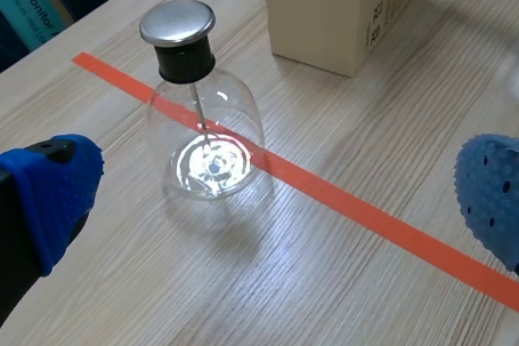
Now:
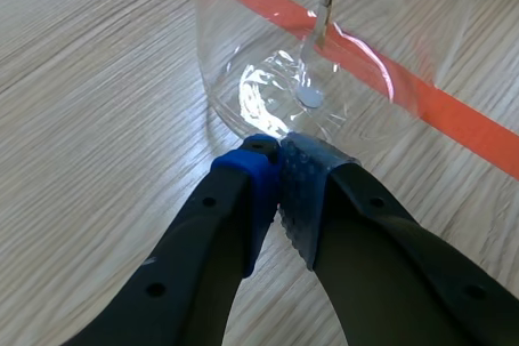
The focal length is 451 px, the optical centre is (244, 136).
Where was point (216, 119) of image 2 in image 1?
[168, 185]
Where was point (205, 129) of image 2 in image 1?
[163, 191]
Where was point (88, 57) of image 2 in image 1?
[106, 162]
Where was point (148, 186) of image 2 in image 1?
[137, 221]
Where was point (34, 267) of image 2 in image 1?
[89, 262]
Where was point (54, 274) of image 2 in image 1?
[98, 263]
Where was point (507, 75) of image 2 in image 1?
[314, 144]
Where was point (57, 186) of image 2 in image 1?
[96, 226]
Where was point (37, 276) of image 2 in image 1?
[90, 265]
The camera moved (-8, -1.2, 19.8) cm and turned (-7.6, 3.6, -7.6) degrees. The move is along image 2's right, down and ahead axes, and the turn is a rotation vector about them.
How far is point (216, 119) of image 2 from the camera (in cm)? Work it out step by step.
Match in image 1: (168, 185)
Lens distortion: small
Without the rotation = (168, 185) rotated by (7.6, -3.6, 7.6) degrees = (137, 113)
Shift in x = 137 − 216 = -79 px
Pixels from centre = 137 − 244 = -107 px
Depth = (focal length × move right − pixels from centre × move ahead) / shift = (451 × (-8) − (-107) × 19.8) / (-79) = (-3608 − (-2118.6)) / (-79) = -1489.4 / (-79) = 18.9 cm
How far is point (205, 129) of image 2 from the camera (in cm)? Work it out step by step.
Match in image 1: (163, 191)
Lens distortion: small
Without the rotation = (163, 191) rotated by (7.6, -3.6, 7.6) degrees = (131, 118)
Shift in x = 131 − 205 = -74 px
Pixels from centre = 131 − 244 = -113 px
Depth = (focal length × move right − pixels from centre × move ahead) / shift = (451 × (-8) − (-113) × 19.8) / (-74) = (-3608 − (-2237.4)) / (-74) = -1370.6 / (-74) = 18.5 cm
